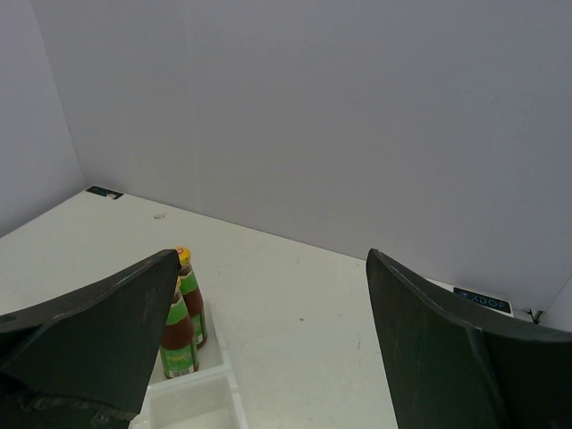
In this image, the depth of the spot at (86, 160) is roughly 38.0 inches.
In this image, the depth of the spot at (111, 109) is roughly 33.2 inches.
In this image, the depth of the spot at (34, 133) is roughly 33.0 inches.
